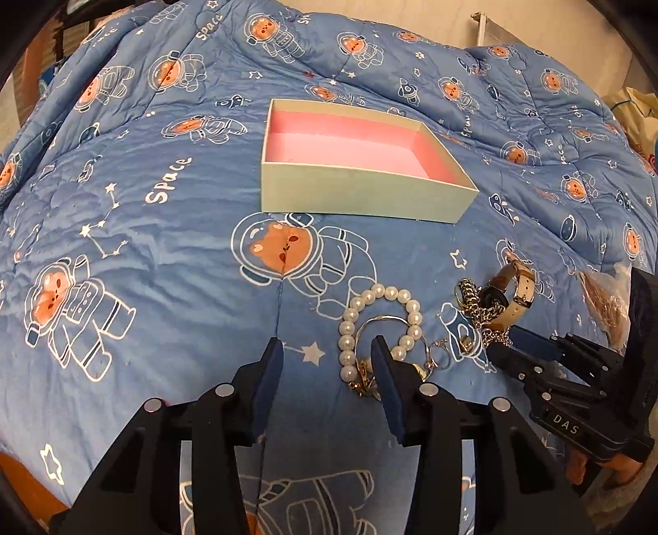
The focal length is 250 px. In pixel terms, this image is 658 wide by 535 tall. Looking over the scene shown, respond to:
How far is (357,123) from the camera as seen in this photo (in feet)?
0.898

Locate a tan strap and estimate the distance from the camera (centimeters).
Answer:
(524, 287), 14.5 centimeters

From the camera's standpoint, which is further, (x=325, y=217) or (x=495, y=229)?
(x=495, y=229)

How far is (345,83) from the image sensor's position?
41.0 centimetres

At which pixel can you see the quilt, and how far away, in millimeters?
(143, 247), 148 millimeters

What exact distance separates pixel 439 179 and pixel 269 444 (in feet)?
0.983

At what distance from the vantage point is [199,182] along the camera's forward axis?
197 mm

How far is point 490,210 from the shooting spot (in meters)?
0.279

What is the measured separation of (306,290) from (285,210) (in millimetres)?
76

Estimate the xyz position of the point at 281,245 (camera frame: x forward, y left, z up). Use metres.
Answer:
(0.179, 0.034, 0.023)

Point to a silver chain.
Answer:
[476,308]

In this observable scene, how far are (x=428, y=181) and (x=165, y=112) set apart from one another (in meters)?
0.389

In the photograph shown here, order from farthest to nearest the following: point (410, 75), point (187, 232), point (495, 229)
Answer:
point (410, 75), point (495, 229), point (187, 232)

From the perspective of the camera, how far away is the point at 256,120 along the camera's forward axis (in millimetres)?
281

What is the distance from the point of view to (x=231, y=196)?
0.195 metres

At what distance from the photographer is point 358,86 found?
16.18 inches

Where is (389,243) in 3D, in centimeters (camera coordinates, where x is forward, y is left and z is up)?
(20.2, -5.0, 2.8)

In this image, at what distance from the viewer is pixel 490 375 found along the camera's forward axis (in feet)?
0.481

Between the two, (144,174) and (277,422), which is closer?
(277,422)

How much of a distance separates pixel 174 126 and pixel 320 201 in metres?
0.253

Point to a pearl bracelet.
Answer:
[380, 321]
